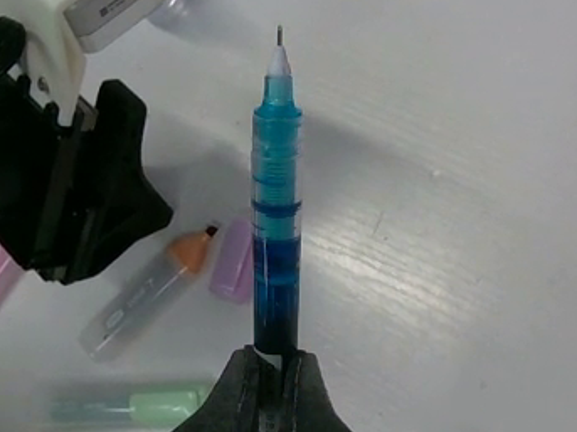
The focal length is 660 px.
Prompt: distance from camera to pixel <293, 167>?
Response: Maybe 125 millimeters.

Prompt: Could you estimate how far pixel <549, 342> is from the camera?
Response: 305 millimeters or so.

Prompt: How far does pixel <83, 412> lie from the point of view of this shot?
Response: Approximately 371 millimeters.

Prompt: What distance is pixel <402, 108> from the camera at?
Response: Roughly 356 millimeters from the viewpoint.

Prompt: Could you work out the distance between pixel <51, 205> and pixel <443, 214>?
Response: Approximately 186 millimeters.

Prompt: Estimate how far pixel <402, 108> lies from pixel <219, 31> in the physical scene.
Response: Looks like 124 millimeters.

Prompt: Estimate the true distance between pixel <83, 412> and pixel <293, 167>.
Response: Looks like 299 millimeters.

